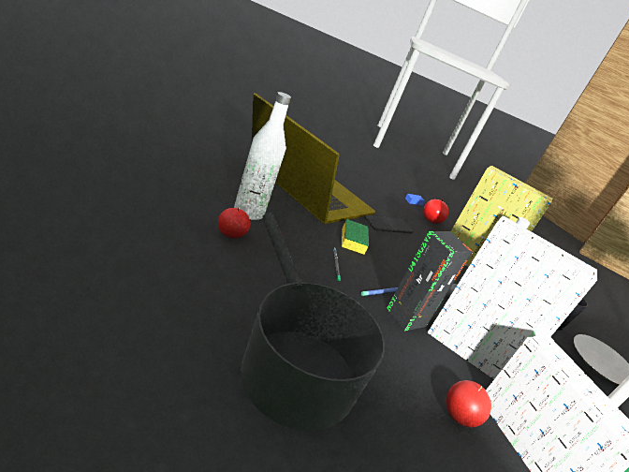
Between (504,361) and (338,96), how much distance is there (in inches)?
78.33

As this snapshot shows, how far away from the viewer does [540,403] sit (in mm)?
679

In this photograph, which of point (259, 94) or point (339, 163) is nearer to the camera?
point (339, 163)

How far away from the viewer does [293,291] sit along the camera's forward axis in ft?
2.375

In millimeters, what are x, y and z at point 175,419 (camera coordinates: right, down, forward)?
(-181, 240, 586)

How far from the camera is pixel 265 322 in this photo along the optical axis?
0.722 meters

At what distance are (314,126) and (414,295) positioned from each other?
1172mm

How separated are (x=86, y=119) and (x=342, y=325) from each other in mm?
922

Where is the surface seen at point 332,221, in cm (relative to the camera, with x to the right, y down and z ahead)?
(5.2, -4.0, 118.1)

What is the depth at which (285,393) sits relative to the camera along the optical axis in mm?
593

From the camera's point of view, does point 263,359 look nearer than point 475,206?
Yes

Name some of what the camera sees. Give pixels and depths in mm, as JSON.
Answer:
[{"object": "box", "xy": [510, 297], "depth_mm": 788}, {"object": "bottle", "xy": [264, 162], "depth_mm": 984}]

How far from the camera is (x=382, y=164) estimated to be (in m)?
1.755

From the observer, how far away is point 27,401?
1.811 ft

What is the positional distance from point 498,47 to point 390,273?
4.967 ft

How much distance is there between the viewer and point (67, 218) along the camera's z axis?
0.852 m

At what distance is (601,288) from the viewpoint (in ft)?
4.743

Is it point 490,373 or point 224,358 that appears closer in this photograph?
point 224,358
